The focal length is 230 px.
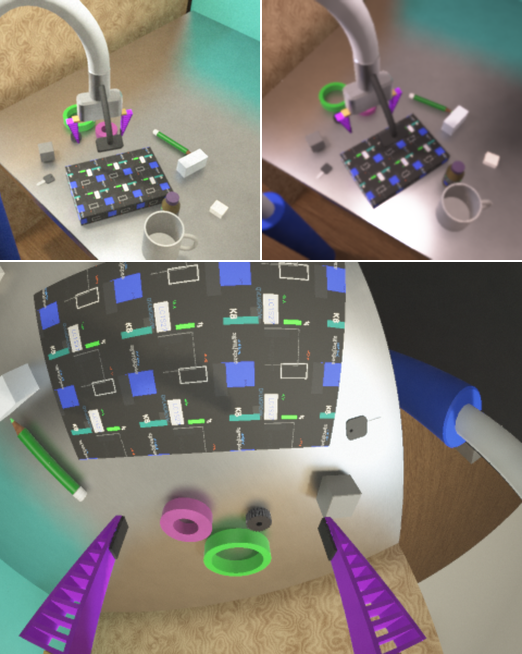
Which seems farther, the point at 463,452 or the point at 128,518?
the point at 463,452

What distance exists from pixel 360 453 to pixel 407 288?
1.712ft

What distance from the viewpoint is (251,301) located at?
0.131 meters

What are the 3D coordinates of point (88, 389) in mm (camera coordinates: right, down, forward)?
(-135, -56, 143)

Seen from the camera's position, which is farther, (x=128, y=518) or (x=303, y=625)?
(x=303, y=625)

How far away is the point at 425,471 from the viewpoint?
1425 mm

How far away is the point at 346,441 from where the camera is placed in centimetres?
24.5

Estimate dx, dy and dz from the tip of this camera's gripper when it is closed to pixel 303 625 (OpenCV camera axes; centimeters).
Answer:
(12.0, 31.5, 28.8)

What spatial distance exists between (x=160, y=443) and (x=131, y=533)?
19.8cm

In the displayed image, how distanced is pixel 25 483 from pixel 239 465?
33.1cm

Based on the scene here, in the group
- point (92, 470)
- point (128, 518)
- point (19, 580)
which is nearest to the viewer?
point (92, 470)

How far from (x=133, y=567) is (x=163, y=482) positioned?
0.239m

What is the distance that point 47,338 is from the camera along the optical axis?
0.110 m

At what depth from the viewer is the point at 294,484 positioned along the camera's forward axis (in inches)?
10.67

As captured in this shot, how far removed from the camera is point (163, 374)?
15.0cm

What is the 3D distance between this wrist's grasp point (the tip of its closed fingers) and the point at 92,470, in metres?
0.213

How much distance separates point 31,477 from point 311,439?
37.5 cm

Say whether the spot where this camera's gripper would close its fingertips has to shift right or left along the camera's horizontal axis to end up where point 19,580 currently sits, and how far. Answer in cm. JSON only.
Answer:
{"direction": "left", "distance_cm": 78.7}

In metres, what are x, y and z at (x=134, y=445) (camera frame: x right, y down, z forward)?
(-0.108, -0.011, 0.179)

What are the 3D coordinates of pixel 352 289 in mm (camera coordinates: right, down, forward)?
(86, -144, 157)

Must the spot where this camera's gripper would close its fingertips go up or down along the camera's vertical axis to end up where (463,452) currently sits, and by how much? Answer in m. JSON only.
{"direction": "up", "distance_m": 0.070}

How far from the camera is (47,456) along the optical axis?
194 millimetres

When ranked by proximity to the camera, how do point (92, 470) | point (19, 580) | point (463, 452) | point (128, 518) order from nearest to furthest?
point (92, 470) → point (128, 518) → point (19, 580) → point (463, 452)

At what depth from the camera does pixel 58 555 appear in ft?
1.075

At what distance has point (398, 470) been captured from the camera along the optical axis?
284 mm

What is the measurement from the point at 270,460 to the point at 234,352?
0.415 ft

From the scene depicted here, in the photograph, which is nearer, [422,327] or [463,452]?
[422,327]
